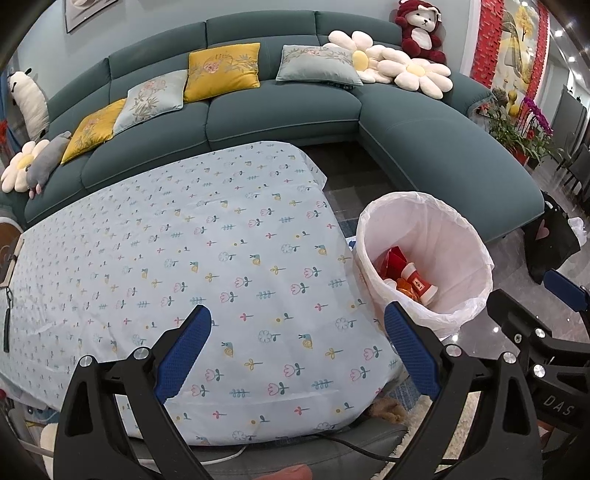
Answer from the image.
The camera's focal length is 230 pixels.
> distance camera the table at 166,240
~34.7 cm
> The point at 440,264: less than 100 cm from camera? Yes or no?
yes
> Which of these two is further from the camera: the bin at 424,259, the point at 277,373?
the bin at 424,259
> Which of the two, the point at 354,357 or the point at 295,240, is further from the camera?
the point at 295,240
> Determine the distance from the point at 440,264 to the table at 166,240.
~53.0 cm
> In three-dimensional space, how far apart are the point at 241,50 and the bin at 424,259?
~128.9 cm
